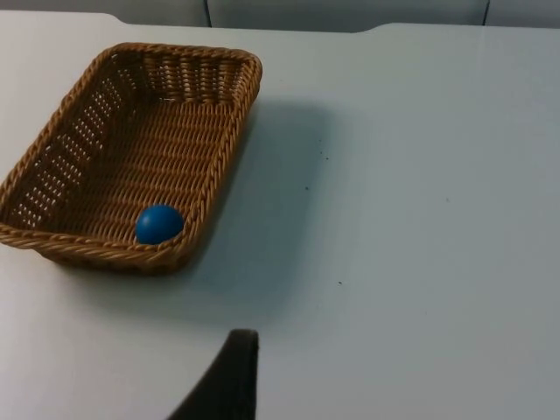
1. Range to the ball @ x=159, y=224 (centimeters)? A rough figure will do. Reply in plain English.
The distance between the lens and the ball @ x=159, y=224 is 45 cm.
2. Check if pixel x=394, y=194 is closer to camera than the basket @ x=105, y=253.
No
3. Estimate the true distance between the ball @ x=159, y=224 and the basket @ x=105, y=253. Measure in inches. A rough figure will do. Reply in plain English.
The distance of the ball @ x=159, y=224 from the basket @ x=105, y=253 is about 2 in.
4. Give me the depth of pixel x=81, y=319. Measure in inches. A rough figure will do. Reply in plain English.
The camera sees pixel x=81, y=319 at a depth of 18 in.
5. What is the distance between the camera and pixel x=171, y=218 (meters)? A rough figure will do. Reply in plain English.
From the lens, pixel x=171, y=218 is about 0.46 m away.
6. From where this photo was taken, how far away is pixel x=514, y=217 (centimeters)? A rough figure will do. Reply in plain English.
Pixel x=514, y=217 lies at roughly 49 cm from the camera.
